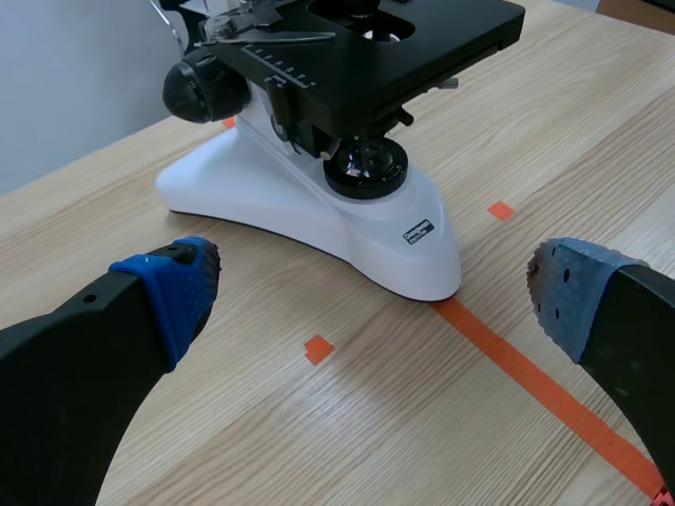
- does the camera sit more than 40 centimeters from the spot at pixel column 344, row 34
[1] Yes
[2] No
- 2
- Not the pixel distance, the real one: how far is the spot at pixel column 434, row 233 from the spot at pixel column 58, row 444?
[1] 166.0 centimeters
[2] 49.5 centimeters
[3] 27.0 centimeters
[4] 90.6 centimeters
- 3
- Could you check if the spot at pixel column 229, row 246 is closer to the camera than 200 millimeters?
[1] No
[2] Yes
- 1
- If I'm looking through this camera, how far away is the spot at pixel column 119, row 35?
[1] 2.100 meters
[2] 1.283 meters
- 2
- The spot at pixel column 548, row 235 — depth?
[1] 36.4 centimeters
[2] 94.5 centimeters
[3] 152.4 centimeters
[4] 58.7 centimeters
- 1
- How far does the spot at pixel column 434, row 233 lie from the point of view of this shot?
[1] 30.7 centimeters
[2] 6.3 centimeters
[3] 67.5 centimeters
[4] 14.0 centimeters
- 1
